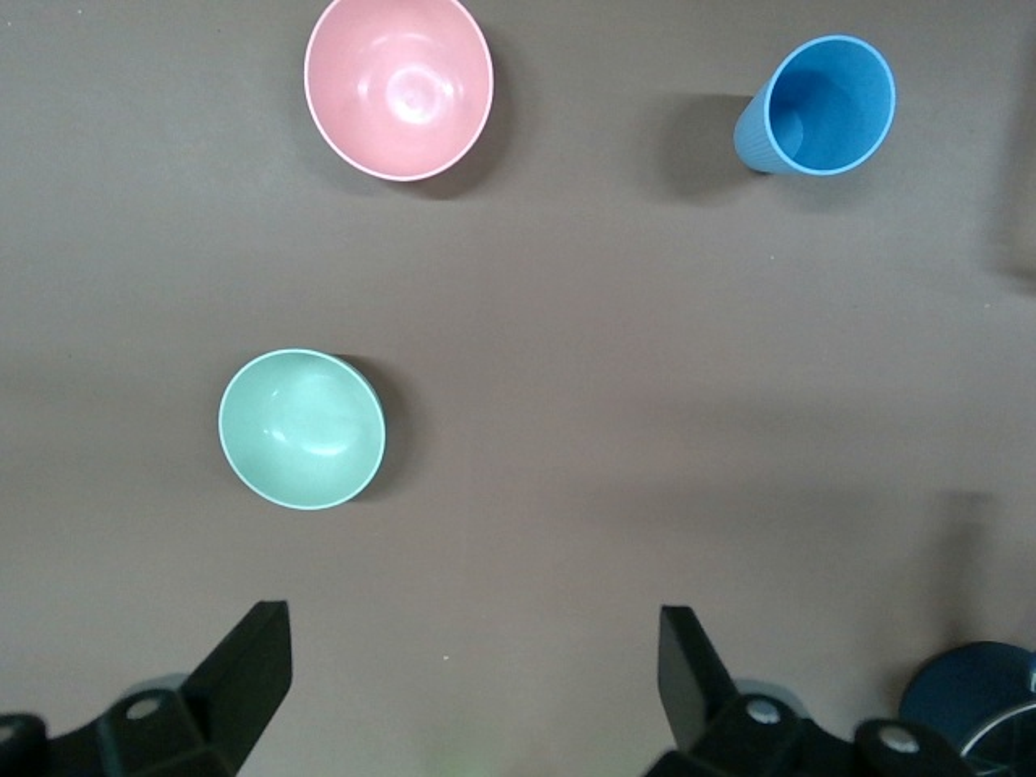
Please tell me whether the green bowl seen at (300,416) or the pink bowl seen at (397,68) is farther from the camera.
the green bowl

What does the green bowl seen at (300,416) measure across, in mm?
133mm

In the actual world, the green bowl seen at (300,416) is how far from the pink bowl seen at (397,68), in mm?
299mm

